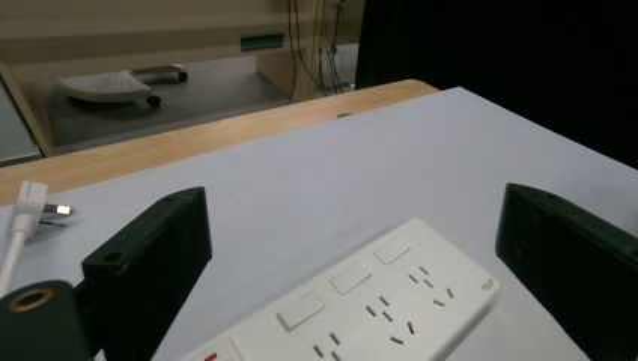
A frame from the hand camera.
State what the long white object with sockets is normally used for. Powering several electrical devices
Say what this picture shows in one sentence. A white power strip and a white plug lie on a pale tabletop, seen between the two dark jaws of a gripper.
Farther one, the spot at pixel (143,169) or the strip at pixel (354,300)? The spot at pixel (143,169).
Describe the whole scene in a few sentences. Two black gripper jaws reach in from the left and right over a pale surface with a light wood edge, where a white multi-socket power strip lies. A white plug with metal prongs and a cord is on the left. Behind the table are wooden furniture, hanging dark cables, a wheeled base on a grey floor and a large black area at the right.
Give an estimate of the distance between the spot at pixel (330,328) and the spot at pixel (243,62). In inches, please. 90.9 inches.
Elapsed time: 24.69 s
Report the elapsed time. 24.69 s
